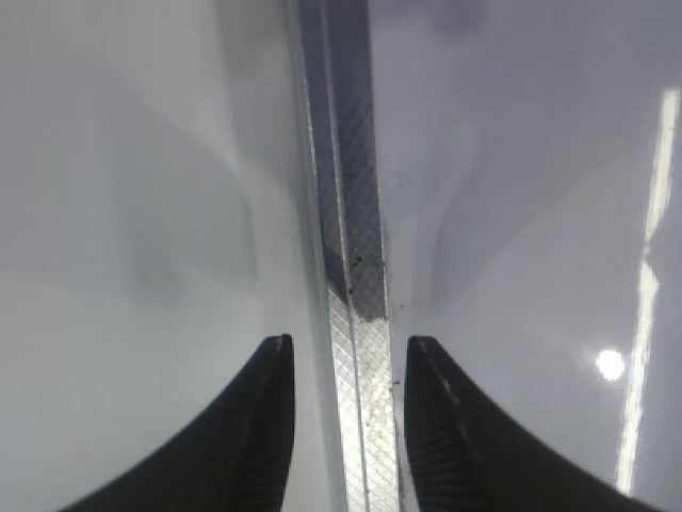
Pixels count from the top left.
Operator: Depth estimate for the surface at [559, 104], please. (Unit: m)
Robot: Close to 0.141 meters.
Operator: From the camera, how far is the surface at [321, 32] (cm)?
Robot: 12.1 centimeters.
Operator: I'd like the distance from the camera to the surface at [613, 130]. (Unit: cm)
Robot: Around 14.7 centimeters.
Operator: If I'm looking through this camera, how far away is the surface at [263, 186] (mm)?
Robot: Maybe 136 millimeters.
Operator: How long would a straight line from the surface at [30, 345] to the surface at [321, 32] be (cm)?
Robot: approx 10.6 centimeters
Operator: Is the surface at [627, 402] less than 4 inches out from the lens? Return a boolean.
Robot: false
